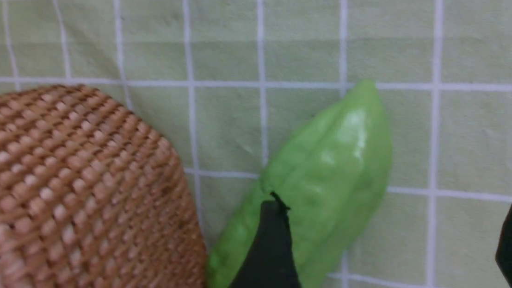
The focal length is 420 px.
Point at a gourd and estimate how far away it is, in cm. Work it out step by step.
Position in the image: (328, 172)
Edge pixels: (265, 167), (360, 234)
Span in the image = sqrt((360 - 265)^2 + (234 - 167)^2) = 116 px
Real span: about 4.9 cm
Depth = focal length * real span / span in the image = 420 * 4.9 / 116 = 17.7 cm
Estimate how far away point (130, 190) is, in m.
0.183
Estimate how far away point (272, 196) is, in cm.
17.9
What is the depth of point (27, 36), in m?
0.252
